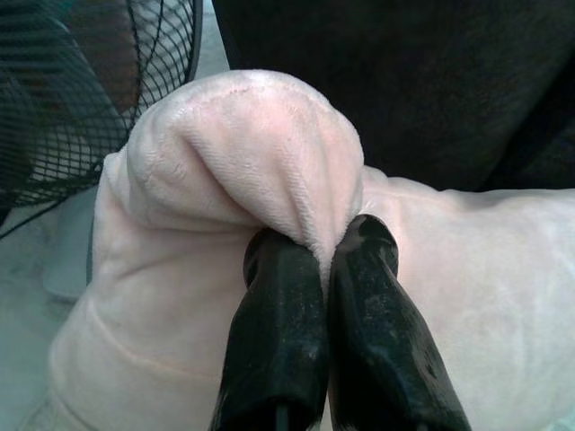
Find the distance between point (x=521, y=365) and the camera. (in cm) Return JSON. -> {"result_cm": 13.8}
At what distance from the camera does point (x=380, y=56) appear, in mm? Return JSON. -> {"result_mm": 208}
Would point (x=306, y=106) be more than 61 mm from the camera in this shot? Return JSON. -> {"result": true}
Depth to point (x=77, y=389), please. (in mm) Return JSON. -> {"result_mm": 128}
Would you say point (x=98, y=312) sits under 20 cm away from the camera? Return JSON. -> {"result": true}
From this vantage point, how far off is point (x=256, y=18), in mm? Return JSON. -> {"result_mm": 207}
